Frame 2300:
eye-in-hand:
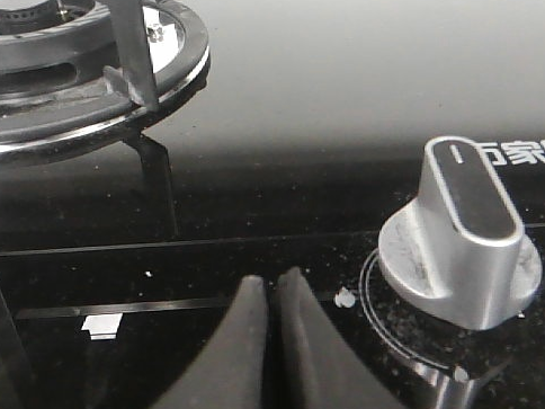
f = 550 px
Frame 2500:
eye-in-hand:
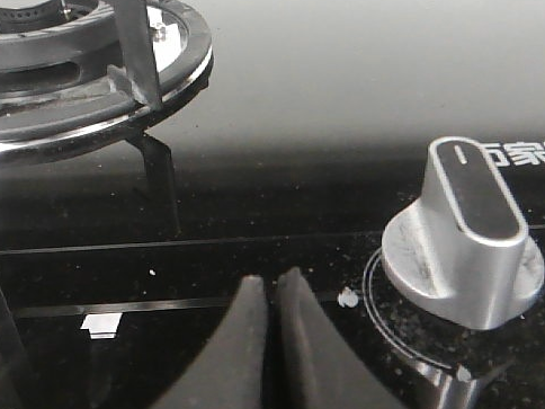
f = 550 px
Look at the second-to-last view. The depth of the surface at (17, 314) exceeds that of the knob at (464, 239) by 1.7 inches.
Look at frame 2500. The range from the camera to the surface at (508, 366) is 6.0 inches.
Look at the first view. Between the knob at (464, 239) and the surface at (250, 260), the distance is 3.0 inches.
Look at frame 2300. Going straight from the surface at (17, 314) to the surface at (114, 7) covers 4.6 inches.
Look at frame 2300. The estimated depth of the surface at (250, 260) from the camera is 7.3 inches.
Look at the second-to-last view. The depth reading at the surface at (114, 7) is 8.4 inches.
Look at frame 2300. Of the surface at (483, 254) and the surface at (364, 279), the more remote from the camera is the surface at (364, 279).
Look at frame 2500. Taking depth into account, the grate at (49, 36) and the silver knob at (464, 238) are 8.4 inches apart.
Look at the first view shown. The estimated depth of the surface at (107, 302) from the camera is 6.9 inches.
